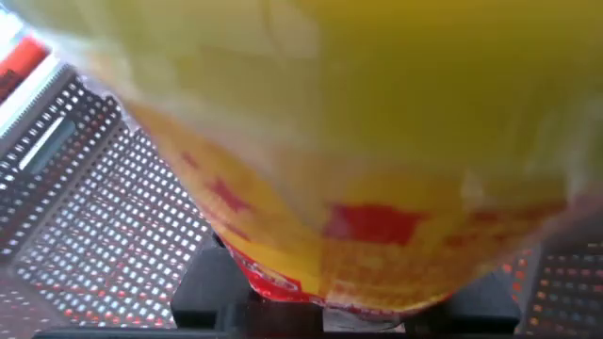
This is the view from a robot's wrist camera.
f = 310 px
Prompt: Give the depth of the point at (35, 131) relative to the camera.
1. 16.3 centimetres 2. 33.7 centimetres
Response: 2

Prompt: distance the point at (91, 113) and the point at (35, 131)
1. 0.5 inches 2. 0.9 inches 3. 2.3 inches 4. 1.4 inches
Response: 3

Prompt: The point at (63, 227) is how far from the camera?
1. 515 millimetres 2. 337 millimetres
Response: 2

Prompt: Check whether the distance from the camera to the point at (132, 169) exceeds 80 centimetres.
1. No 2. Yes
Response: 1

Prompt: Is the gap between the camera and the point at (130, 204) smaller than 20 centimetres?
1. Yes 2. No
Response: 2

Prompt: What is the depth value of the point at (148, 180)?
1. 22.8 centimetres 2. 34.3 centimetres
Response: 2

